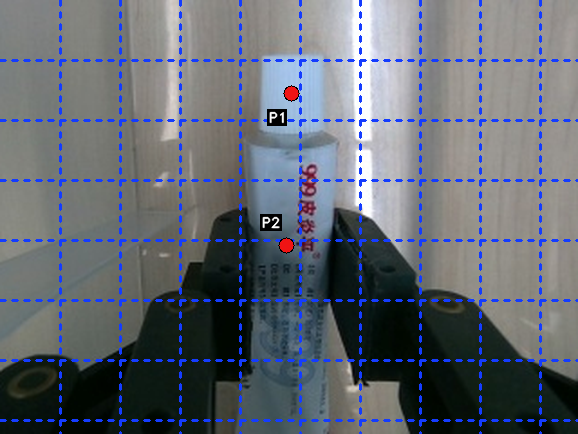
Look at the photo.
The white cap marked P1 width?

0.014 m.

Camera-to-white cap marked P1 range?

0.082 m.

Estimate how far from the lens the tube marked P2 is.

0.088 m.

